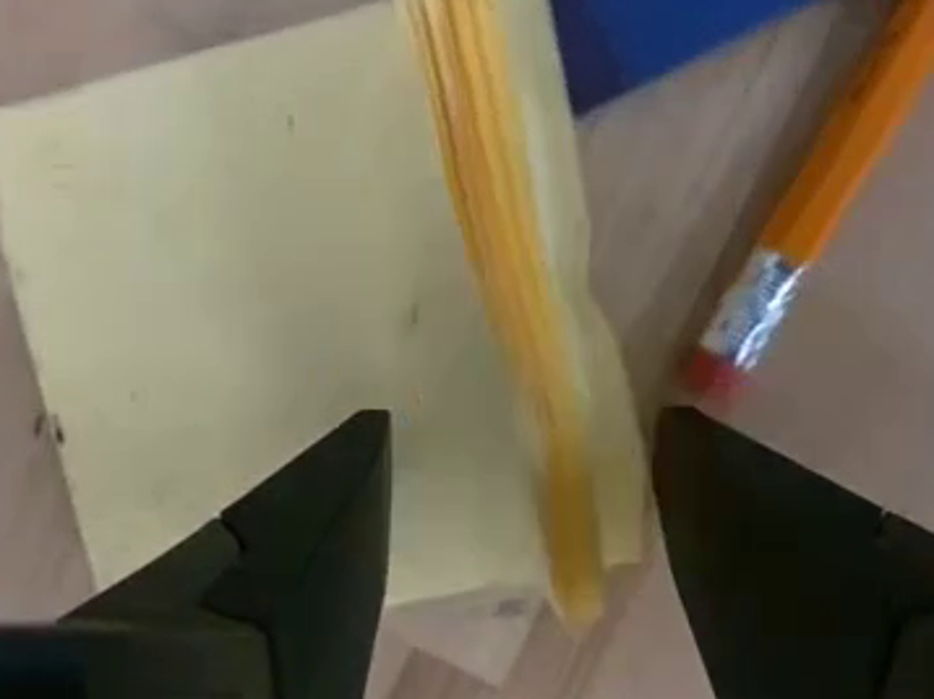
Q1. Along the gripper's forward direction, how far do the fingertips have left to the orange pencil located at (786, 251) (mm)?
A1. 5 mm

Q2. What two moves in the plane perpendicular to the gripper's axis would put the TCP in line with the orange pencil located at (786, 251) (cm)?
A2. right by 3.0 cm; up by 2.6 cm

